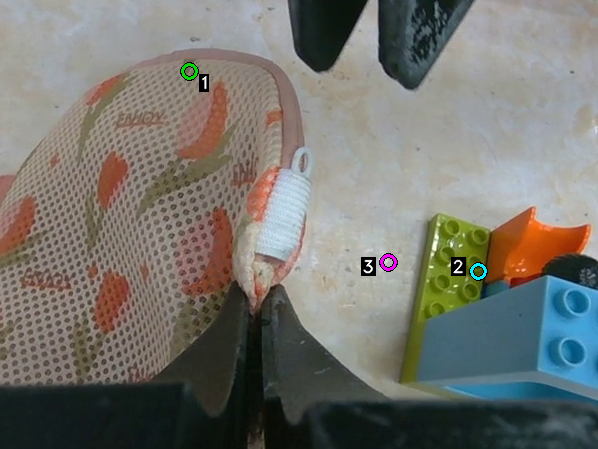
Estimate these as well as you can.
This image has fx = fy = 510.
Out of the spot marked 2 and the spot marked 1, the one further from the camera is the spot marked 2.
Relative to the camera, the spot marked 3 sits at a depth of 289 millimetres.
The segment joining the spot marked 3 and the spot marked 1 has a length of 157 millimetres.
